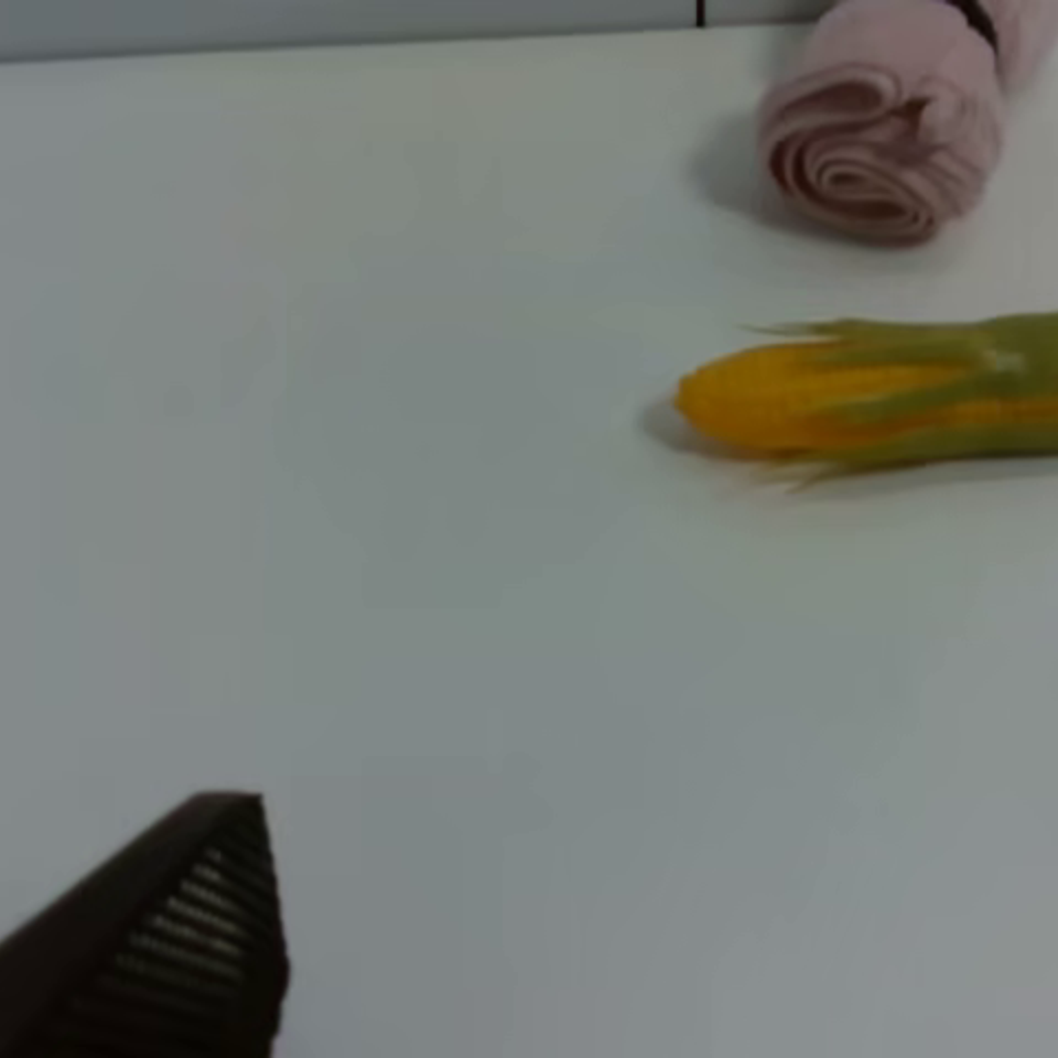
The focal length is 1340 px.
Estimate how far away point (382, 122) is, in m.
0.595
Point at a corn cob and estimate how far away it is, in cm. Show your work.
Location: (962, 386)
Opposite edges: (957, 322), (970, 458)
Size in pixels = √((970 − 957)² + (458 − 322)²) = 137 px
Actual size ≈ 4.6 cm
Distance = focal length × actual size / size in pixels = 1340 × 4.6 / 137 = 45.0 cm
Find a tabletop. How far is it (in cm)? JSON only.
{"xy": [382, 574], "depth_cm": 42.9}
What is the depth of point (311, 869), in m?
0.363
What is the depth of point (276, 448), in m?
0.466
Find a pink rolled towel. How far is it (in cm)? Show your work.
Location: (887, 133)
Opposite edges: (803, 45), (1002, 140)
Size in pixels = √((1002 − 803)² + (140 − 45)²) = 221 px
Actual size ≈ 8.1 cm
Distance = focal length × actual size / size in pixels = 1340 × 8.1 / 221 = 49.1 cm
